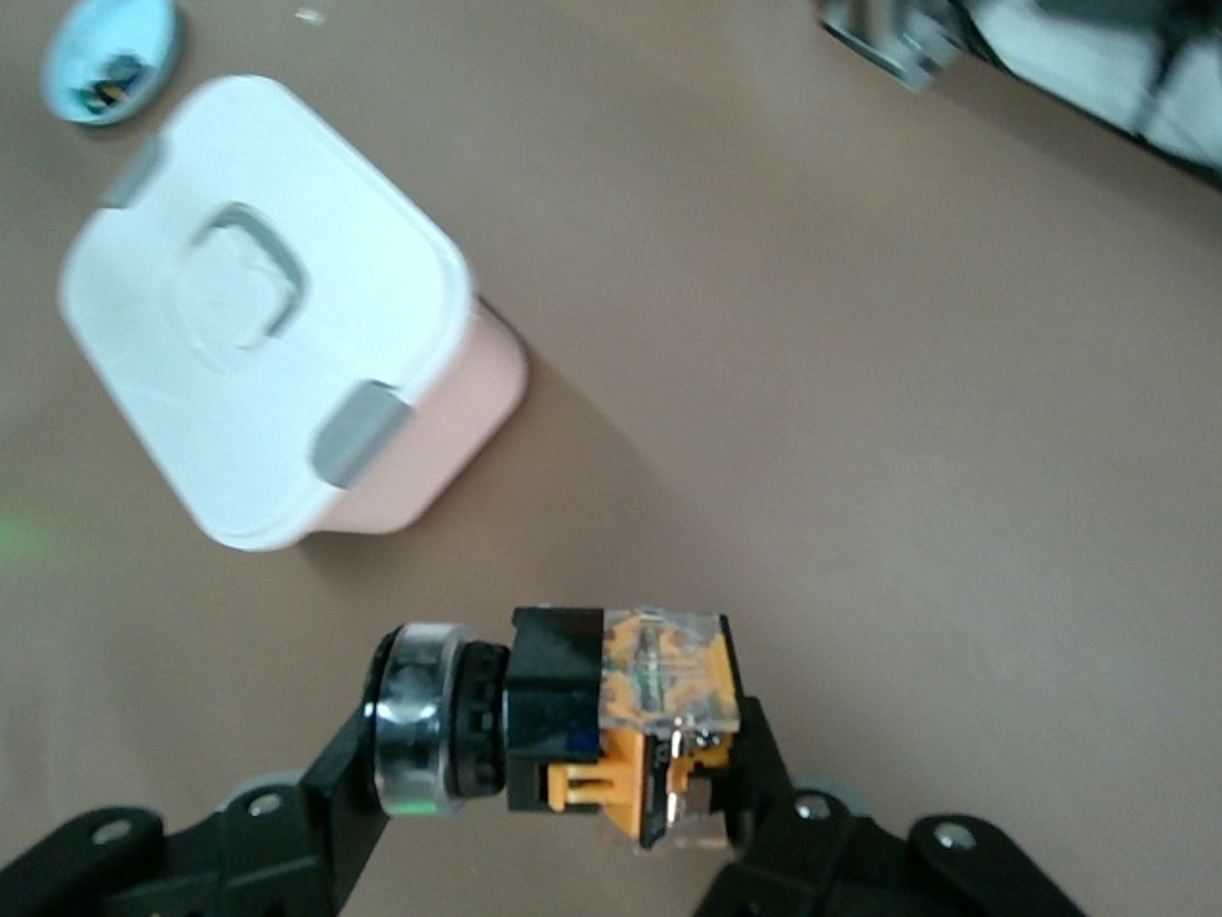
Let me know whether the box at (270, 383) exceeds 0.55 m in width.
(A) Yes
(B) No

B

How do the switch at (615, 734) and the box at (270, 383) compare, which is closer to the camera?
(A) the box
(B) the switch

B

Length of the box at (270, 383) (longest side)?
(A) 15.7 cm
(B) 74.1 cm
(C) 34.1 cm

C

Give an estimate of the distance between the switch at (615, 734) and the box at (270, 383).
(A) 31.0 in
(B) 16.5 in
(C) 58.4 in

B

